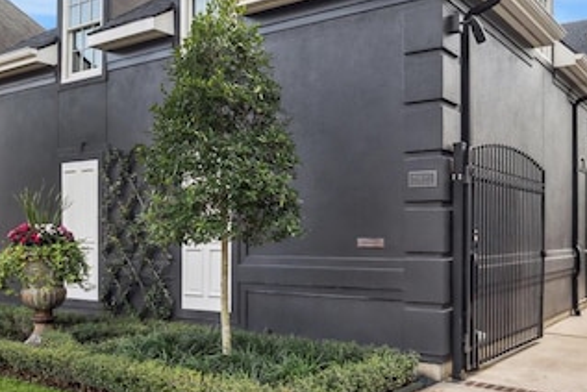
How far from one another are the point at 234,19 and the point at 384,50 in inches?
63.0

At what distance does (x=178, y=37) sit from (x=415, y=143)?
4244 millimetres

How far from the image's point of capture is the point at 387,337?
6.16 metres

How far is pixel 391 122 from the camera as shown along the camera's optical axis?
6.19 meters

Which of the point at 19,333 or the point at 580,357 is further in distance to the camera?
the point at 19,333

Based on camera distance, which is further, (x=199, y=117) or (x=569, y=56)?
(x=569, y=56)

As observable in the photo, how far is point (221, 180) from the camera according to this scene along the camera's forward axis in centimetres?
529

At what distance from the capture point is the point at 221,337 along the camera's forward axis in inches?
241

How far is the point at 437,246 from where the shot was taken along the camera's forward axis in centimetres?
576

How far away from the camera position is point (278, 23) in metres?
7.26

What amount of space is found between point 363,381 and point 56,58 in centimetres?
824

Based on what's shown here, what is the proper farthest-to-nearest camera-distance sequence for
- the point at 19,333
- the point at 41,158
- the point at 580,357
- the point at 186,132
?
the point at 41,158, the point at 19,333, the point at 580,357, the point at 186,132

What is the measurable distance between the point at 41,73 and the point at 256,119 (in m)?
6.79

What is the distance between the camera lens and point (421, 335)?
5885 millimetres

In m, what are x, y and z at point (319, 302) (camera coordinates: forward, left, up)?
(6.74, -0.30, -1.16)

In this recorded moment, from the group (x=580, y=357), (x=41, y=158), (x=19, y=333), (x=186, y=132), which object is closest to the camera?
(x=186, y=132)

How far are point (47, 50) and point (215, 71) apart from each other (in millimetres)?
6294

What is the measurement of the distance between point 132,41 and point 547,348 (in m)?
7.07

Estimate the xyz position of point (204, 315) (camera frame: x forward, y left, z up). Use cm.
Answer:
(842, 116, -160)

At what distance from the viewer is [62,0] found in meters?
10.8

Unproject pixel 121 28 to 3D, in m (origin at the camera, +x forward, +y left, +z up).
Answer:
(8.92, 2.40, 2.38)

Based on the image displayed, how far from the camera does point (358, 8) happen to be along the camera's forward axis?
6.46 m
